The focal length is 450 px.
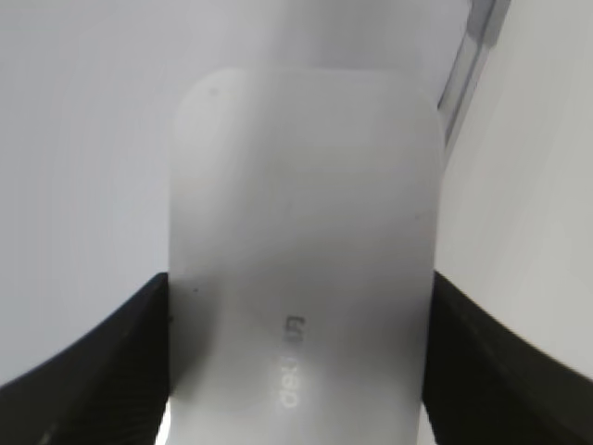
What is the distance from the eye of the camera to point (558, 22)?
11.66 inches

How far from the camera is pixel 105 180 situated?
0.949 ft

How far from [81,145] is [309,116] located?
232mm

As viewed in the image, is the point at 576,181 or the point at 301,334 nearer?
the point at 301,334

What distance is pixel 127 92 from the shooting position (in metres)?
0.285

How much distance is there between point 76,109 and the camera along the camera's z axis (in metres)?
0.285

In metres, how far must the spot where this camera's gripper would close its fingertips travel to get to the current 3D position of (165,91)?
0.208

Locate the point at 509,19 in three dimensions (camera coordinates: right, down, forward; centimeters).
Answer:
(13.5, -12.0, 29.4)

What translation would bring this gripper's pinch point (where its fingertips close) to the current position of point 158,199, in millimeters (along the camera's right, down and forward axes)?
(-88, -29, 171)

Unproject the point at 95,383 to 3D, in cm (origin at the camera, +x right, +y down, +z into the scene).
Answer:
(-3.2, 2.8, 7.2)

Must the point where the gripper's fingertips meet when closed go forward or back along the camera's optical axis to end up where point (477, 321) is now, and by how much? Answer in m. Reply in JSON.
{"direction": "back", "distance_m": 0.030}

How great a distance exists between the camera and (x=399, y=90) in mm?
101

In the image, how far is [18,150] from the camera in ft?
0.935

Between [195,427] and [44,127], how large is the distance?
0.241 meters

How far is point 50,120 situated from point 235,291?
0.237 metres

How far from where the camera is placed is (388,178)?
10.3 cm

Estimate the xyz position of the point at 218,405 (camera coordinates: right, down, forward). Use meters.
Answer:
(-0.019, 0.048, 0.111)

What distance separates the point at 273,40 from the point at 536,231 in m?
0.215

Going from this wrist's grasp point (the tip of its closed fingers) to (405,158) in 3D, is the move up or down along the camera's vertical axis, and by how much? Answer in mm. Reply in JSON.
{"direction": "up", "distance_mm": 36}

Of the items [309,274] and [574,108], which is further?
[574,108]

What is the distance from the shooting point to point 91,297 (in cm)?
29.6

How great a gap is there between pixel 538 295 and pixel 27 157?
34.8 cm

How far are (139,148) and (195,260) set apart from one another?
0.203m

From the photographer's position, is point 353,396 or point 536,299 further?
point 536,299

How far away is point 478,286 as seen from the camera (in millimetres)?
312
